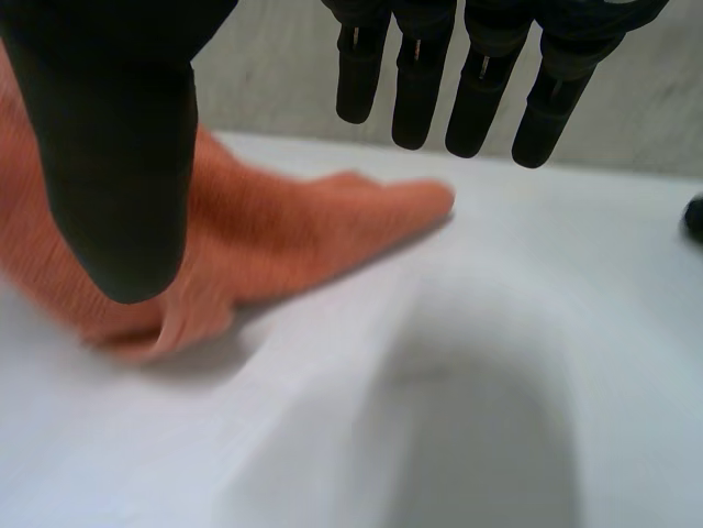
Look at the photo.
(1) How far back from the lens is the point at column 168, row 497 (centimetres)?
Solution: 16.7
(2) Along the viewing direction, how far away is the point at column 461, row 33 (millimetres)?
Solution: 592
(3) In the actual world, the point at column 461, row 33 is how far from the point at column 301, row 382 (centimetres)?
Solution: 55.8
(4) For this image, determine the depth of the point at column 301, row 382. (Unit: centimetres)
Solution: 21.9
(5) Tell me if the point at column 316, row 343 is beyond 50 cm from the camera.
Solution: Nope.
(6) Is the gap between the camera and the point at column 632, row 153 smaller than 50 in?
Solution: Yep.
